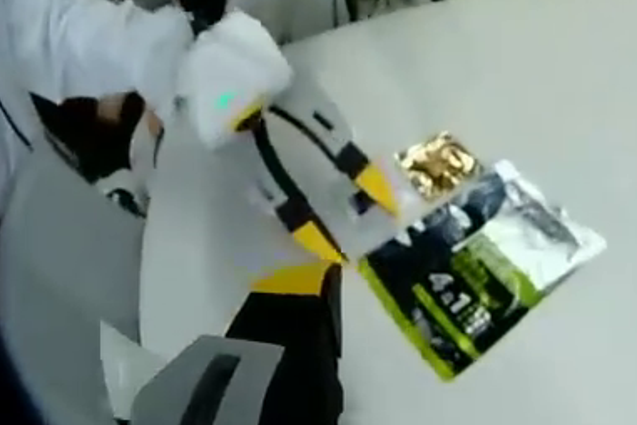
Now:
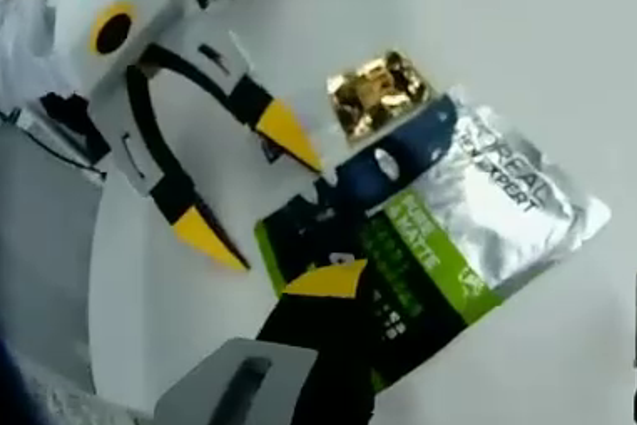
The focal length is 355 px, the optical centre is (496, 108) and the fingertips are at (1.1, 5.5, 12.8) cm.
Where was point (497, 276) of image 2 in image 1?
[542, 281]
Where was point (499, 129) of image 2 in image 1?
[533, 193]
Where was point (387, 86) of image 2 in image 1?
[447, 161]
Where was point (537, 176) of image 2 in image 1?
[559, 222]
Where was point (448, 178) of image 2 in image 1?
[506, 224]
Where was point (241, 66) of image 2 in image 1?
[347, 134]
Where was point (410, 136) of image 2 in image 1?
[473, 199]
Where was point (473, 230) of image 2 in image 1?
[526, 255]
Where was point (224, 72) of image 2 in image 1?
[334, 138]
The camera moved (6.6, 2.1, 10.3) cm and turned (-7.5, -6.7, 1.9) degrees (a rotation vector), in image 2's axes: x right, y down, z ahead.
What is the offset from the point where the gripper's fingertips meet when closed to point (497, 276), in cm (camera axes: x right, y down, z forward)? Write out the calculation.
Match in image 1: (542, 281)
Lens distortion: too large to triangulate
Depth by eye ≈ 14.2 cm
Right of the camera ≈ 0.0 cm
Down from the camera ≈ 7.3 cm
Offset = (right, down, depth) - fingertips = (0.0, 7.3, 14.2) - (1.1, 5.5, 12.8) = (-1.1, 1.8, 1.4) cm
Between the fingers? maybe
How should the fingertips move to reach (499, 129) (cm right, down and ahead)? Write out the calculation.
Match in image 1: (533, 193)
Lens distortion: small
Without the rotation = (533, 193) rotated by (7.5, 6.7, -1.9) degrees = (576, 144)
Parallax in x = 576 - 499 = 77 px
Pixels from centre = 576 - 496 = 80 px
Depth = (focal length · move right - pixels from centre · move ahead) / parallax = (355 · 6.6 - 80 · 10.3) / 77 = (2343 - 824) / 77 = 1519 / 77 = 19.7 cm
Right of the camera = (x - centre x) · depth / focal length = (499 - 496) · 19.7 / 355 = 0.2 cm
Down from the camera = (y - centre y) · depth / focal length = (129 - 108) · 19.7 / 355 = 1.2 cm
Offset = (right, down, depth) - fingertips = (0.2, 1.2, 19.7) - (1.1, 5.5, 12.8) = (-0.9, -4.3, 6.9) cm
Between the fingers? no
